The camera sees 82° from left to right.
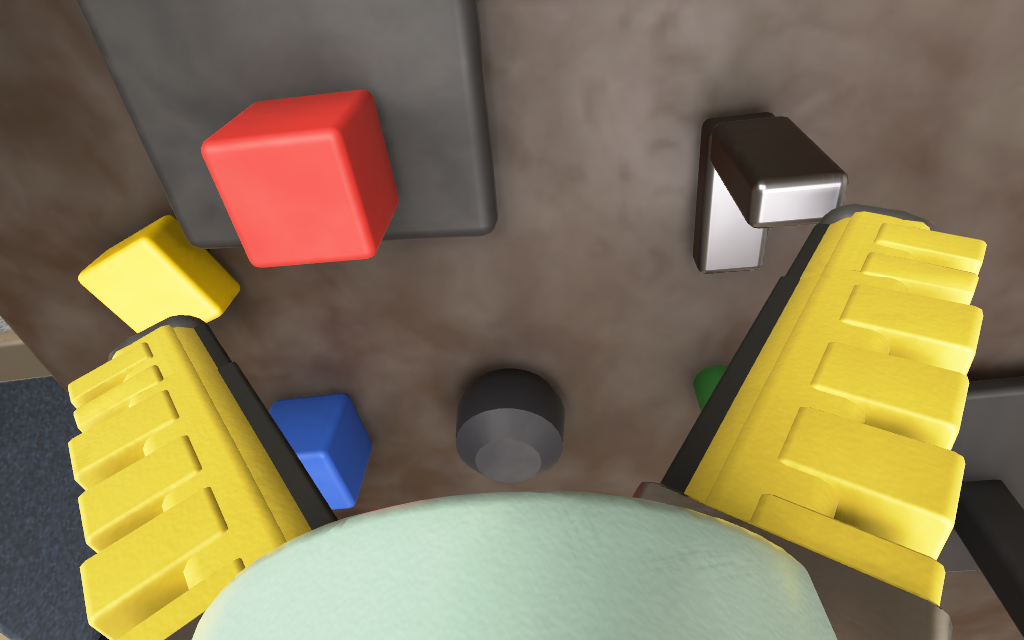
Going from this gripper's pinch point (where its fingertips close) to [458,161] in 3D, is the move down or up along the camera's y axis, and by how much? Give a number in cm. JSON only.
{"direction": "up", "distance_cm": 6.7}

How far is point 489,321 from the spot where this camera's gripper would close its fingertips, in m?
0.200

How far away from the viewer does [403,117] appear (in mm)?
235

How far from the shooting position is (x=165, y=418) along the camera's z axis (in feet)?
0.286

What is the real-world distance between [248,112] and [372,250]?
0.069m

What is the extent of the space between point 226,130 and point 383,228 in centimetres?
6.3

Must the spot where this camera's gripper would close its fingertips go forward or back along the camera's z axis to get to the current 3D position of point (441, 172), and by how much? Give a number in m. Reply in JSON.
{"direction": "forward", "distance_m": 0.130}

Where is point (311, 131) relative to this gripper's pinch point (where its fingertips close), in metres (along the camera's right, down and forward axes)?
(-0.065, -0.063, 0.073)

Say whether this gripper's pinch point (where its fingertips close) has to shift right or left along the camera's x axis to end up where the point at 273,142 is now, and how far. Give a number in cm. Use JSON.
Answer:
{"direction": "left", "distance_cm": 7.8}

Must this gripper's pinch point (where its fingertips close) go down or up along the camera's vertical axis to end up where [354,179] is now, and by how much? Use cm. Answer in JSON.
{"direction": "up", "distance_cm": 4.9}

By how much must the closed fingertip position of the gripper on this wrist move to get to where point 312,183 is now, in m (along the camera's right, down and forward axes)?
(-0.068, -0.048, 0.082)

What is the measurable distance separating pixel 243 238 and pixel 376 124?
67 mm

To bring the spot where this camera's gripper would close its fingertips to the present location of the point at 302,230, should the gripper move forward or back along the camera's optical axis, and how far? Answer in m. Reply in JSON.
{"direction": "forward", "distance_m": 0.093}

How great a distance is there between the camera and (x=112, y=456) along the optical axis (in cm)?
8.3

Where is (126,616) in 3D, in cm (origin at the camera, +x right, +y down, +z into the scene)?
(-4.3, 3.3, 6.6)

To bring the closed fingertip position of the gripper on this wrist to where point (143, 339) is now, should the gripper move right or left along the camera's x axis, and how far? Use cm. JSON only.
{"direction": "left", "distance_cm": 6.7}

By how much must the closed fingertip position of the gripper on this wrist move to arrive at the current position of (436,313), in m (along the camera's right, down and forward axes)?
(-0.040, -0.005, 0.198)

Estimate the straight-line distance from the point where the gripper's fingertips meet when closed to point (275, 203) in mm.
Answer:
127

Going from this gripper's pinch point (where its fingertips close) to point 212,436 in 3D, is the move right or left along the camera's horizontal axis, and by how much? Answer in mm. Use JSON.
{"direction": "left", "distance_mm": 42}

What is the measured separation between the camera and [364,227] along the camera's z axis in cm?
21.1
